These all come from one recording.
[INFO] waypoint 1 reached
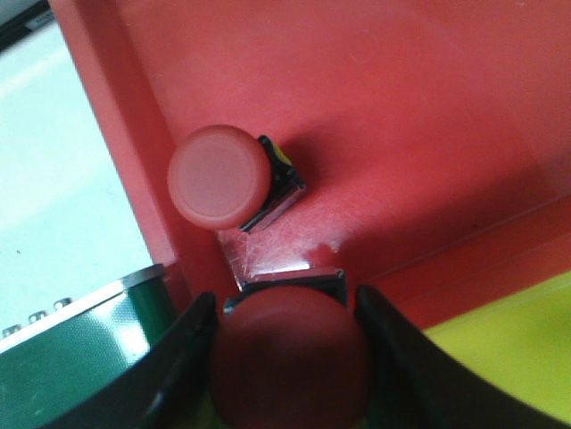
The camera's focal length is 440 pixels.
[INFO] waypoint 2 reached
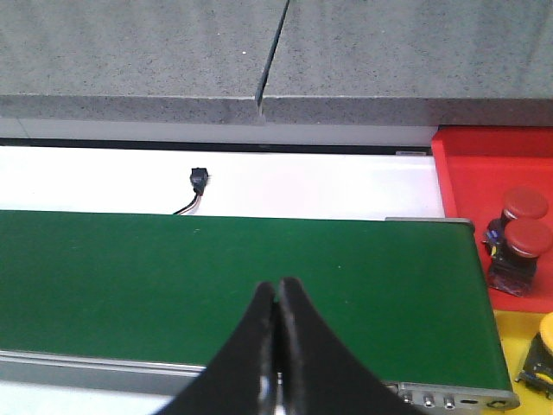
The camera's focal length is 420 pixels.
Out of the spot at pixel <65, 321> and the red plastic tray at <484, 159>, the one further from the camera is the red plastic tray at <484, 159>.
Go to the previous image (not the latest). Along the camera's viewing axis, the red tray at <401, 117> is 8.8 inches out.
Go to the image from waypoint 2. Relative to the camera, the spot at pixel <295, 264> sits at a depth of 14.9 inches.
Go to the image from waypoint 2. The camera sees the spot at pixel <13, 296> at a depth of 15.0 inches.
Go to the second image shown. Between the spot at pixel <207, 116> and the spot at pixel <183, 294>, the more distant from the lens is the spot at pixel <207, 116>.
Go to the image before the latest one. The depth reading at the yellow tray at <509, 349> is 8.1 inches.
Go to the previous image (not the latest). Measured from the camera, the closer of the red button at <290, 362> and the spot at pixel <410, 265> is the red button at <290, 362>.
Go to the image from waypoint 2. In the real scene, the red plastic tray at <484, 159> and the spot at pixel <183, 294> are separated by 16.0 inches, point to point.
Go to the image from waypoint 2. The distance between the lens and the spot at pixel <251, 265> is 15.0 inches.
